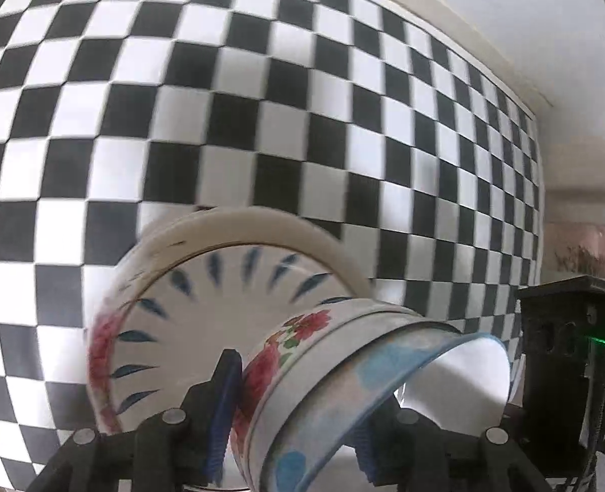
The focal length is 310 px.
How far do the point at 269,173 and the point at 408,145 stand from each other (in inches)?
5.47

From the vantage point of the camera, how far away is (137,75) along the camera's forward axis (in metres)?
0.164

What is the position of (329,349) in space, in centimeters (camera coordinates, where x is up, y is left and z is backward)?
(-3.2, -0.8, -9.1)

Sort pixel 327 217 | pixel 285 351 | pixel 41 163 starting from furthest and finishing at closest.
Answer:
pixel 327 217 → pixel 41 163 → pixel 285 351

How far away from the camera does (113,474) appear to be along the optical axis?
55 mm

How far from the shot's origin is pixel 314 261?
0.187 m

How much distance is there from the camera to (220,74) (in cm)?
18.9

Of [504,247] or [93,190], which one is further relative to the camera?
[504,247]

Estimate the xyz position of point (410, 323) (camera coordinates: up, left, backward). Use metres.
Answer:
(-0.024, -0.035, -0.093)

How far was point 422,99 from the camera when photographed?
0.888 ft

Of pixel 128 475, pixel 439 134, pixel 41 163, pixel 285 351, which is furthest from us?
pixel 439 134

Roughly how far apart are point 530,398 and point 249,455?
14.3cm

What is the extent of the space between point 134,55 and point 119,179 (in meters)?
0.092

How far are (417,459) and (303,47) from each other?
0.265 m

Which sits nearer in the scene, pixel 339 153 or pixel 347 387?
pixel 347 387

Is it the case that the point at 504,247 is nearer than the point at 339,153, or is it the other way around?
the point at 339,153

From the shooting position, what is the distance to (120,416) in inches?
5.56

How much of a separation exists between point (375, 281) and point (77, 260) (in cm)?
22.5

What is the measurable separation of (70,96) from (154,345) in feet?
0.575

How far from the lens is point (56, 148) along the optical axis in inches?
5.69

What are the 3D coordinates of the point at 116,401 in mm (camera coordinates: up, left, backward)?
(-90, 110, -141)

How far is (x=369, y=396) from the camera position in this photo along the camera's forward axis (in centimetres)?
7.1

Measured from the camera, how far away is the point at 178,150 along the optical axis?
18.2 centimetres
